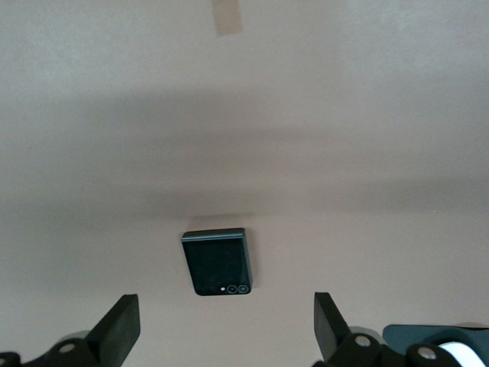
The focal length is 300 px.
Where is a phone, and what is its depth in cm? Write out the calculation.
Position in the image: (218, 262)
Endpoints: (188, 265), (248, 260)
Span in pixels = sqrt((248 - 188)^2 + (265 - 260)^2) = 60 px
Real span ≈ 7.1 cm
Depth = focal length * real span / span in pixels = 300 * 7.1 / 60 = 35.5 cm
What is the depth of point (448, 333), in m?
0.366
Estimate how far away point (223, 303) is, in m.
0.385
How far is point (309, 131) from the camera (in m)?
0.289
